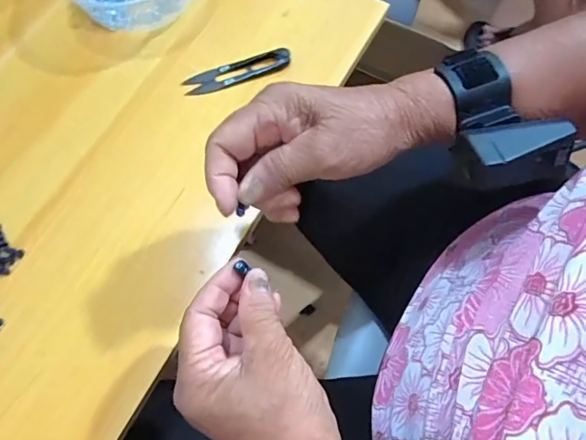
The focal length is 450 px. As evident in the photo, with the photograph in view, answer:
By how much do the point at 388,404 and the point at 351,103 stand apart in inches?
7.95

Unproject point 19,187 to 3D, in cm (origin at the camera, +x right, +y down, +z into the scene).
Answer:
(-23.2, -2.8, 37.9)

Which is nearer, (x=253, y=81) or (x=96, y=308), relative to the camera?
(x=96, y=308)

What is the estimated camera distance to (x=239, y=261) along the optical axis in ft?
0.89

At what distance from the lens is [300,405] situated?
0.23m

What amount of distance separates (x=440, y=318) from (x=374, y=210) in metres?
0.15

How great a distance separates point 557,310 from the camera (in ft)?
0.63

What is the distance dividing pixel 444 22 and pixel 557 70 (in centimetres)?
91.8

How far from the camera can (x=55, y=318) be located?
0.35 m

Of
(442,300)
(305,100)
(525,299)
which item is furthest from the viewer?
(442,300)

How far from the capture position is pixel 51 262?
14.17 inches

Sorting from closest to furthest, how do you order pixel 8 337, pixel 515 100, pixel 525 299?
pixel 525 299, pixel 515 100, pixel 8 337

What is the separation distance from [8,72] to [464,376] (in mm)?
469

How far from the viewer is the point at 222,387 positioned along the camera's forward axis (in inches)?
9.24

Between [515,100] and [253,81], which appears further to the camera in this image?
[253,81]

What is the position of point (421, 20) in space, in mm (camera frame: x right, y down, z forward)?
(310, -482, 1082)

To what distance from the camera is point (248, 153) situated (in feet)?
0.85

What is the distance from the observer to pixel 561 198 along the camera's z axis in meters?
0.26

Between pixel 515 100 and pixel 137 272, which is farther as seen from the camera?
pixel 137 272

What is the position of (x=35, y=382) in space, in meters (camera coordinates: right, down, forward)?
(-0.191, 0.120, 0.332)

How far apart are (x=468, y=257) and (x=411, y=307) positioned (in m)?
0.06

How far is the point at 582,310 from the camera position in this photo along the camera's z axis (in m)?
0.19

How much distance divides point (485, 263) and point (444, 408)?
3.82 inches
